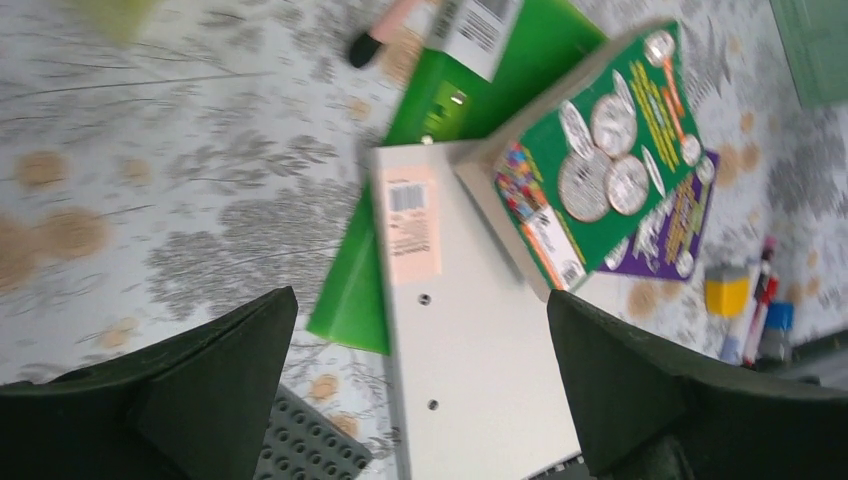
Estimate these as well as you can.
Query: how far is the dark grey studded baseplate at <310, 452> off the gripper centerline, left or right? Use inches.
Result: Left: 3.3 in
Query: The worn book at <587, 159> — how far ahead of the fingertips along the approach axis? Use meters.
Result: Around 0.168 m
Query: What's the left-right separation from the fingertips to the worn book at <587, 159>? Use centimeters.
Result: Right: 12.0 cm
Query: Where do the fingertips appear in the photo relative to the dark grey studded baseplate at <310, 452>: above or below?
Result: Above
